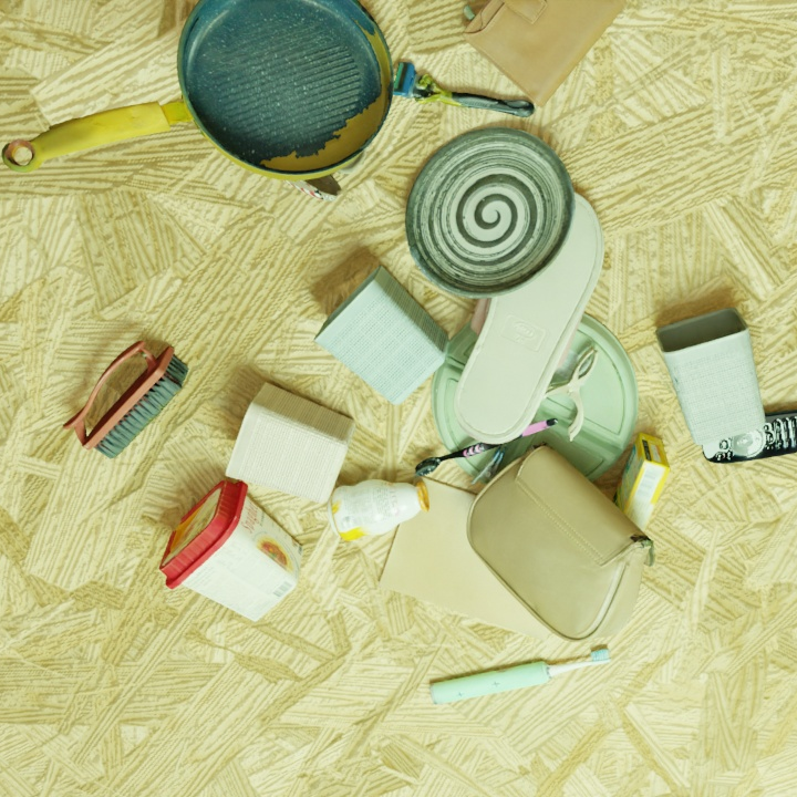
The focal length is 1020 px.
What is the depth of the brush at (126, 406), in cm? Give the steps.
Edge pixels: (172, 348), (81, 444)
True span parallel to the image plane ~ 14.4 cm
Apparent span = sqrt((172 - 81)**2 + (444 - 348)**2) = 132 px
Distance from the camera = focal length * true span / apparent span = 1020 * 14.4 / 132 = 111.3 cm
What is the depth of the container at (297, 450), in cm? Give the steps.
Edge pixels: (240, 427), (343, 462)
True span parallel to the image plane ~ 11.8 cm
Apparent span = sqrt((343 - 240)**2 + (462 - 427)**2) = 109 px
Distance from the camera = focal length * true span / apparent span = 1020 * 11.8 / 109 = 110.4 cm
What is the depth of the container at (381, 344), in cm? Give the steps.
Edge pixels: (346, 300), (428, 379)
True span parallel to the image plane ~ 11.9 cm
Apparent span = sqrt((428 - 346)**2 + (379 - 300)**2) = 114 px
Distance from the camera = focal length * true span / apparent span = 1020 * 11.9 / 114 = 106.5 cm
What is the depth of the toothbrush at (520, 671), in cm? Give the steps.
Edge pixels: (430, 695), (610, 656)
True span parallel to the image plane ~ 22.2 cm
Apparent span = sqrt((610 - 430)**2 + (695 - 656)**2) = 184 px
Distance from the camera = focal length * true span / apparent span = 1020 * 22.2 / 184 = 123.1 cm
